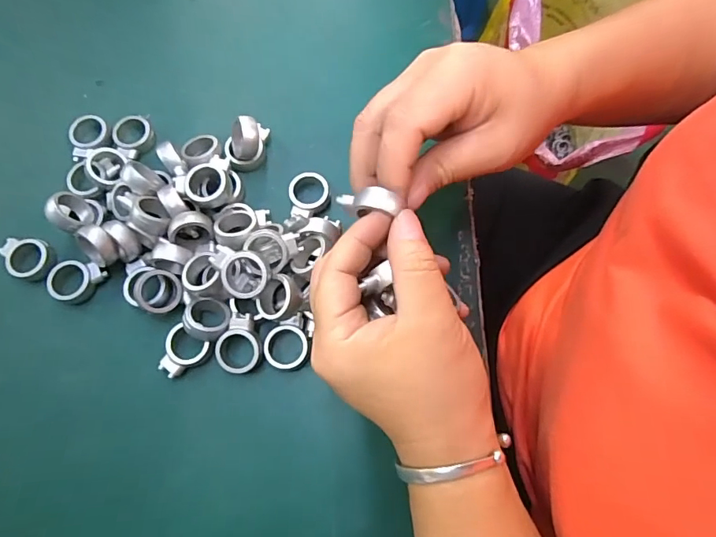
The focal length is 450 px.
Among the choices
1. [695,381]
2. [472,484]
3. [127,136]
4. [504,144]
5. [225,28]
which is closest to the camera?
[695,381]

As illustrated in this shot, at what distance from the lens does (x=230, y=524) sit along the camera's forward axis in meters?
0.242

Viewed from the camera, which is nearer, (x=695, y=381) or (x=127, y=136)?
(x=695, y=381)

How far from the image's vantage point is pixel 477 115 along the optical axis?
0.720ft

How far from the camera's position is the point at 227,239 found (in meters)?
0.256

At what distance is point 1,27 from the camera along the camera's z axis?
0.335 metres

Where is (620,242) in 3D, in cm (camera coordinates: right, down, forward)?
(13.1, -1.3, 23.2)

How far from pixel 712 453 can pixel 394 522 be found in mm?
153

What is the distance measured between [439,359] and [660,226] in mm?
120

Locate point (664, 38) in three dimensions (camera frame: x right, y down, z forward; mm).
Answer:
(166, -125, 253)

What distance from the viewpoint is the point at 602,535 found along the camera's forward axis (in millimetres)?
173

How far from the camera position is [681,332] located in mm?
181

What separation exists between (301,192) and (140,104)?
0.137 m

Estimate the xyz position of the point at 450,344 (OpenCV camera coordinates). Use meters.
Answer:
(0.038, 0.032, 0.190)

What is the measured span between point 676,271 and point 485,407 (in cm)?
10.0

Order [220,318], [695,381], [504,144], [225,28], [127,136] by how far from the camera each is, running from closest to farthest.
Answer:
[695,381], [504,144], [220,318], [127,136], [225,28]

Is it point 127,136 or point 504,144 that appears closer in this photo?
point 504,144

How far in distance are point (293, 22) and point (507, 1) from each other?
42.7 cm

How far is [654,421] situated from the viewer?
172 millimetres

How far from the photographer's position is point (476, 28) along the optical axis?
1.188m

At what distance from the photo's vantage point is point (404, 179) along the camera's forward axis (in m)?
0.212

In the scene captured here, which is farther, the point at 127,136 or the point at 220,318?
the point at 127,136

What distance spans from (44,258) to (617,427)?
1.043 ft
